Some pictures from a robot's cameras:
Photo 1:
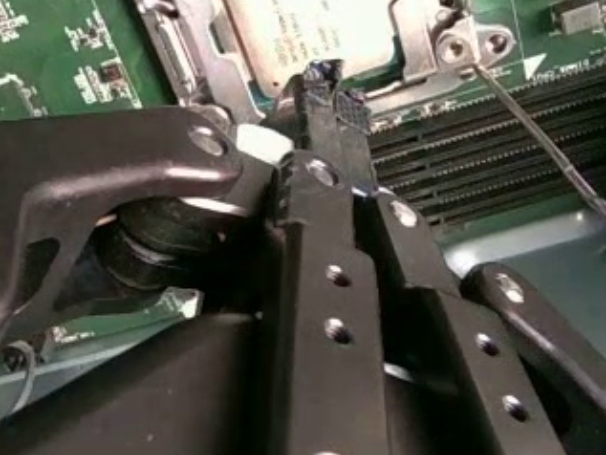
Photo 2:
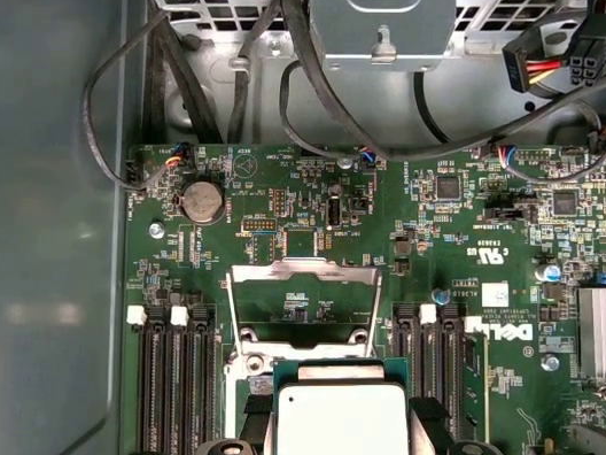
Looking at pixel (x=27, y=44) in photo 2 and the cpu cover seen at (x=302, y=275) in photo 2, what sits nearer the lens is pixel (x=27, y=44) in photo 2.
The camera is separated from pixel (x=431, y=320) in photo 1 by 10 cm.
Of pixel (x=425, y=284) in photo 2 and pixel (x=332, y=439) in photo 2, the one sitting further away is pixel (x=425, y=284) in photo 2.
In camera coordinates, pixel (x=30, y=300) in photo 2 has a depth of 16 cm.
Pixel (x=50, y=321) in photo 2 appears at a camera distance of 17 cm.
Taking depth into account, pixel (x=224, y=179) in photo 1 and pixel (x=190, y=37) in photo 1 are 10 cm apart.
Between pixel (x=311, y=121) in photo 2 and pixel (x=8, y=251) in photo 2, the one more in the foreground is pixel (x=8, y=251) in photo 2.
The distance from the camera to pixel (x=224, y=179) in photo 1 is 11 cm.
